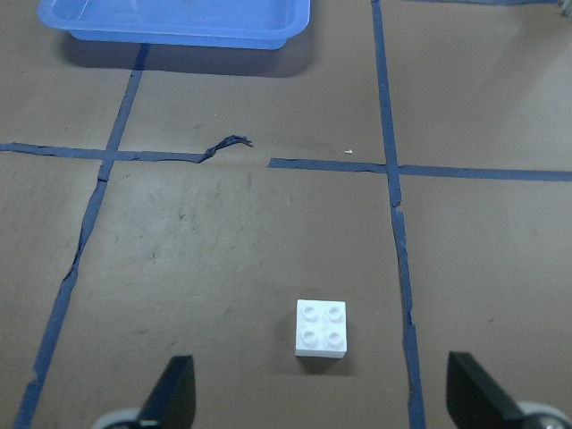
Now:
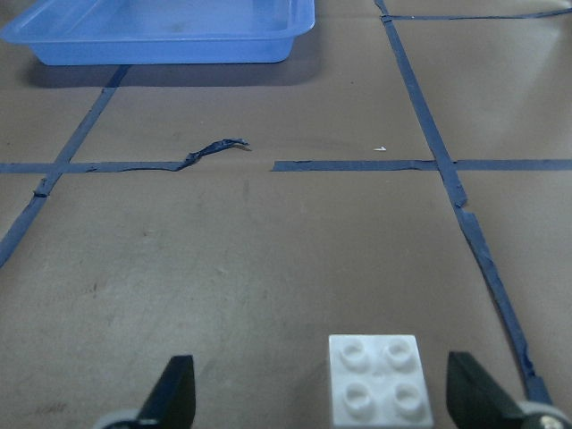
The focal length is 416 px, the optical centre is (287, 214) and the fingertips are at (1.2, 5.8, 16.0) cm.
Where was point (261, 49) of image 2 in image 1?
[262, 43]
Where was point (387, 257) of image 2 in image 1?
[340, 243]
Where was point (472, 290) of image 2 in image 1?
[388, 269]
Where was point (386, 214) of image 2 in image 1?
[344, 210]
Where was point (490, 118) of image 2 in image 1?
[436, 123]
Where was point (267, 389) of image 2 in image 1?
[261, 324]
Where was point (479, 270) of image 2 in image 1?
[396, 255]
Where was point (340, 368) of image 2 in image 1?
[301, 319]
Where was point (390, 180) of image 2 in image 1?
[351, 180]
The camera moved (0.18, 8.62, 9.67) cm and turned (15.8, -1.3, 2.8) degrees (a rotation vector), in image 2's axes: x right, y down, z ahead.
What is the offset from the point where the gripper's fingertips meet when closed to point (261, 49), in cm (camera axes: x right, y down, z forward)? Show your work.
In image 1: (262, 43)
Lens distortion: small
With the camera's turn undone = (262, 43) rotated by (-15.8, 1.3, -2.8) degrees = (268, 167)
Disparity in y = 167 - 49 = 118 px
Pixels from centre = 167 - 214 = -47 px
Depth = (focal length * move down - pixels from centre * move ahead) / disparity = (416 * 8.62 - (-47) * 9.67) / 118 = (3585.92 - (-454.49)) / 118 = 4040.41 / 118 = 34.2 cm
Right of the camera = (x - centre x) * depth / focal length = (261 - 287) * 34.2 / 416 = -2.1 cm
Down from the camera = (y - centre y) * depth / focal length = (49 - 214) * 34.2 / 416 = -13.6 cm
Offset = (right, down, depth) - fingertips = (-2.1, -13.6, 34.2) - (1.2, 5.8, 16.0) = (-3.3, -19.4, 18.2) cm
Would closing now pinch that exact spot? no
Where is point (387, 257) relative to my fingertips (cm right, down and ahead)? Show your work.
In image 1: (340, 243)
Lens distortion: small
With the camera's turn undone = (340, 243) rotated by (-15.8, 1.3, -2.8) degrees = (357, 361)
Disparity in y = 361 - 257 = 104 px
Pixels from centre = 361 - 214 = 147 px
Depth = (focal length * move down - pixels from centre * move ahead) / disparity = (416 * 8.62 - 147 * 9.67) / 104 = (3585.92 - 1421.49) / 104 = 2164.43 / 104 = 20.8 cm
Right of the camera = (x - centre x) * depth / focal length = (387 - 287) * 20.8 / 416 = 5.0 cm
Down from the camera = (y - centre y) * depth / focal length = (257 - 214) * 20.8 / 416 = 2.1 cm
Offset = (right, down, depth) - fingertips = (5.0, 2.1, 20.8) - (1.2, 5.8, 16.0) = (3.8, -3.7, 4.8) cm
Would closing now pinch that exact spot? no
